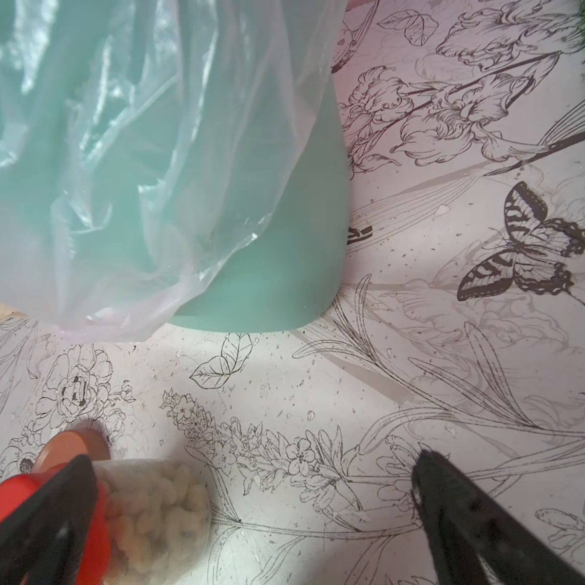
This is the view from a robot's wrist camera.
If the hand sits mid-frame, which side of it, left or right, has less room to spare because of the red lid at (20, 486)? Left.
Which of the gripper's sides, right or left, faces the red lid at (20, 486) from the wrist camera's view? Left.
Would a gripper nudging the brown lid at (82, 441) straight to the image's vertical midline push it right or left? Right.
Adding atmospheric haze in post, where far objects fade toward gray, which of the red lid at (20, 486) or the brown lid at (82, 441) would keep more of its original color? The red lid.
